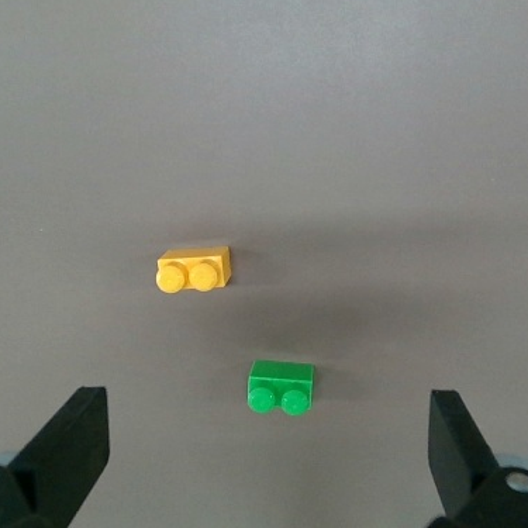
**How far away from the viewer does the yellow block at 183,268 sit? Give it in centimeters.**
51.7 cm.

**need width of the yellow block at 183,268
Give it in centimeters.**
My estimate is 3.9 cm.

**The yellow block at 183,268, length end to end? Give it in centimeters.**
Around 6.8 cm, longest side.

